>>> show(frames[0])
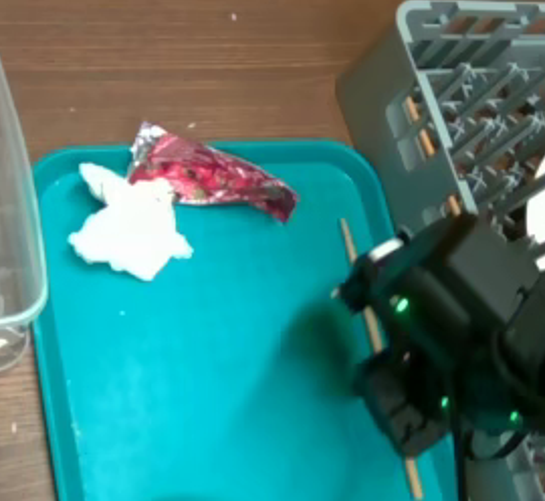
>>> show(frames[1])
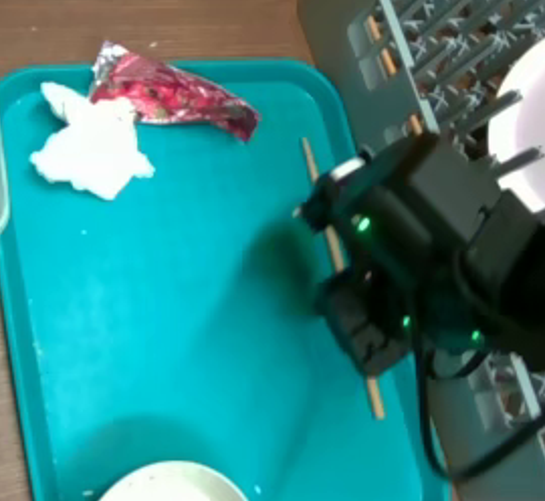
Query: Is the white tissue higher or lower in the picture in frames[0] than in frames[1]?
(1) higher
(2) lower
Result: (2) lower
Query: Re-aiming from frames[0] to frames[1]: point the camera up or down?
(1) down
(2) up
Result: (1) down
